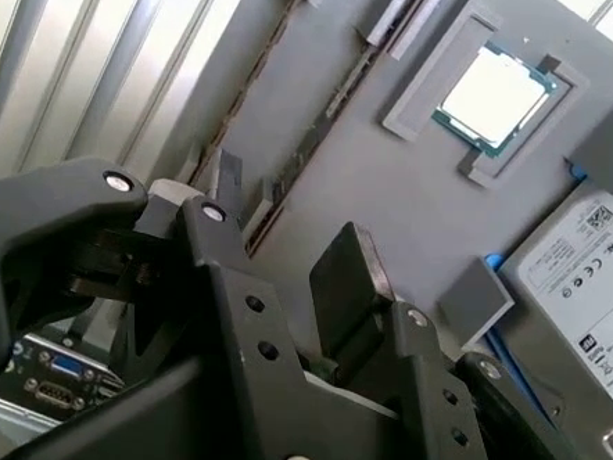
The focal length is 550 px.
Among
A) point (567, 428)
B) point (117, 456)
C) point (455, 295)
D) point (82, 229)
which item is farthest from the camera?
point (455, 295)

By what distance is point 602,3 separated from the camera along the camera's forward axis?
23.1 centimetres

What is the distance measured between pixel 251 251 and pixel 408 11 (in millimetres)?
116

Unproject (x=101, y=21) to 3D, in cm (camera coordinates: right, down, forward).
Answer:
(-8.3, -8.5, 21.6)

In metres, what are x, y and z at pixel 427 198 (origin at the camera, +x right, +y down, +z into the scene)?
(0.056, -0.015, 0.262)

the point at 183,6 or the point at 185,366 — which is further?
the point at 183,6

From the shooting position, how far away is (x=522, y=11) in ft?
0.73

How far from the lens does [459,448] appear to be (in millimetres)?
85

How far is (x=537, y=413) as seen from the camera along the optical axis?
0.11 m

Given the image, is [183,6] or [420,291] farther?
[420,291]

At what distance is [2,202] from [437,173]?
20.7cm

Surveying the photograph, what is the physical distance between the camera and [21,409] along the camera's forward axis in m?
0.24

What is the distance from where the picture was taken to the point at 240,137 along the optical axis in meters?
0.24

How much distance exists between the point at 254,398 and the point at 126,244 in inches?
1.89

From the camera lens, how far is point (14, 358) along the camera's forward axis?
0.26m

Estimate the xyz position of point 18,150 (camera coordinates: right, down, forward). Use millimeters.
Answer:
(-131, -36, 239)

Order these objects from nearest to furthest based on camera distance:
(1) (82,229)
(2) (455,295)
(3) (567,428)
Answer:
(1) (82,229), (3) (567,428), (2) (455,295)

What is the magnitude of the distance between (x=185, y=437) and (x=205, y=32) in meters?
0.19

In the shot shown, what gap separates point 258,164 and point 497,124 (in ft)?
0.34

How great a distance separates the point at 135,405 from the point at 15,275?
0.095 ft

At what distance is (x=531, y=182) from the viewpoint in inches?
10.33

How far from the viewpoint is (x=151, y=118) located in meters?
0.24

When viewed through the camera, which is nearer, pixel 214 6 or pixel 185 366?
pixel 185 366
